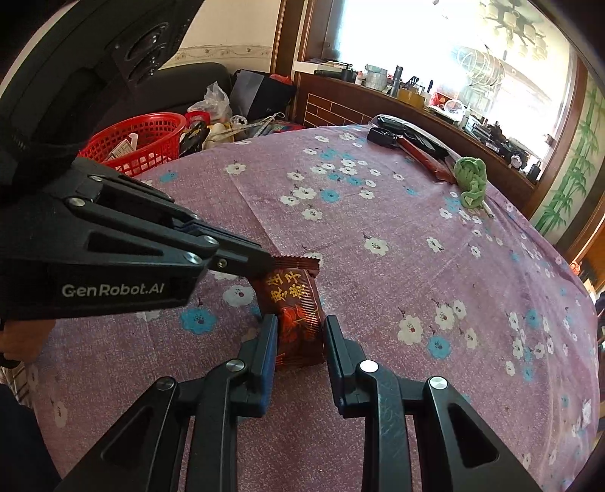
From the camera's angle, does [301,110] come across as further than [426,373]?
Yes

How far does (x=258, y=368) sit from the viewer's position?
76 millimetres

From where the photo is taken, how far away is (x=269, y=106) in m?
1.01

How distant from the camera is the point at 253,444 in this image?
0.09 meters

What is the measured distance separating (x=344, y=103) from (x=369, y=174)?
76.4cm

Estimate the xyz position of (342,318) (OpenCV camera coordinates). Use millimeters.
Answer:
(30, 39, 155)

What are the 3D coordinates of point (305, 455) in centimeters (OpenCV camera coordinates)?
(0.4, 10.5, 9.4)

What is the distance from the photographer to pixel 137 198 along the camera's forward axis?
90 mm

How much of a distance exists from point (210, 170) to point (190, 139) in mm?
571

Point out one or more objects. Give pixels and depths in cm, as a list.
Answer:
- brown snack packet (298, 314): 12.1 cm

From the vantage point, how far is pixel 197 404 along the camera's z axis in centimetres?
6.1

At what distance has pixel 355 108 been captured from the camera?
2.591 ft

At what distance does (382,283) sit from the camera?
0.18 m

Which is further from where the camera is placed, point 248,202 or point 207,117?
point 207,117

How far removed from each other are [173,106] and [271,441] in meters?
1.30

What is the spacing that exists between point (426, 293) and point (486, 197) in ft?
1.27

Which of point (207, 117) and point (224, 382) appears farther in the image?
point (207, 117)

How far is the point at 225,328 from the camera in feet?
0.45
